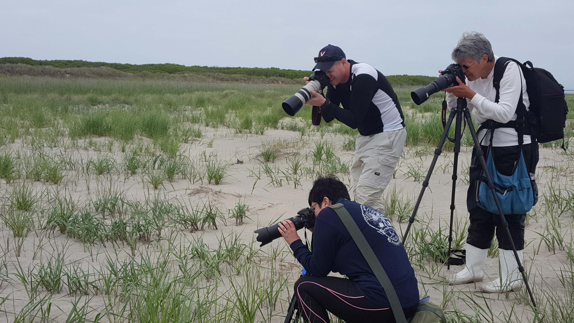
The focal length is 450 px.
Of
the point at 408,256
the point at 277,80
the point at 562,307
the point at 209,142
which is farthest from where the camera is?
the point at 277,80

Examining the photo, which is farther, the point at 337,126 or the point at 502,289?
the point at 337,126

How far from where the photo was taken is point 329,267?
2.31m

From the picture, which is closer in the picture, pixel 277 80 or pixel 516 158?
pixel 516 158

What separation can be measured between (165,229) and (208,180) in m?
1.83

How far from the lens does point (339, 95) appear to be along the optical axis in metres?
3.88

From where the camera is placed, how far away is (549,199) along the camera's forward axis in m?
4.87

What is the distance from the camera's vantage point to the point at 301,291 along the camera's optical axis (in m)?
2.36

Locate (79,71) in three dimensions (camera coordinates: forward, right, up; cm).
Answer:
(3669, -1685, 730)

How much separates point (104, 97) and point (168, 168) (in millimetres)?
10904

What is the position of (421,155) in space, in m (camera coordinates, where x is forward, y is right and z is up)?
(7.67, 2.31, 0.11)

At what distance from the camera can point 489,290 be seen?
298cm

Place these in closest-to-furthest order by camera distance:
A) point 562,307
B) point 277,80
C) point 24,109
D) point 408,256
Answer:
1. point 562,307
2. point 408,256
3. point 24,109
4. point 277,80

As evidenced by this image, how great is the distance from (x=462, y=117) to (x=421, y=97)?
0.32 meters

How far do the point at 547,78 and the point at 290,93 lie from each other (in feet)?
67.9

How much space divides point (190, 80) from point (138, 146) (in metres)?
32.2

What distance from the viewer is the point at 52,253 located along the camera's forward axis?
3556mm

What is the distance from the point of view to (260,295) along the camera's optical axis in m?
2.75

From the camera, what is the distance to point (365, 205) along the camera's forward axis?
3.33 meters

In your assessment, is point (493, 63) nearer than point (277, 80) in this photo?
Yes

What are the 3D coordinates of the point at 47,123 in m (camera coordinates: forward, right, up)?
(9.29, -4.92, 0.77)

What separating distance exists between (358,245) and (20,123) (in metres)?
9.24

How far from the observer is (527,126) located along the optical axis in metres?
2.81
